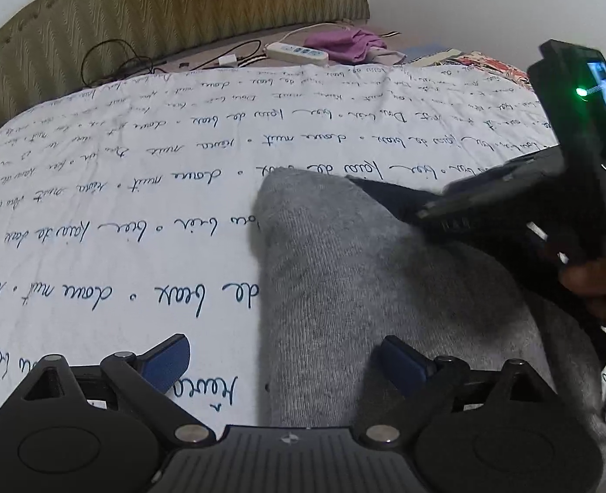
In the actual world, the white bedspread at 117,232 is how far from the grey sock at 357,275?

around 20cm

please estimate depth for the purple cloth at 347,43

around 78cm

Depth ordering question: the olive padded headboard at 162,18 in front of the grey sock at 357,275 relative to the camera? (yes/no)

no

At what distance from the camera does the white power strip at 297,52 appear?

around 74cm

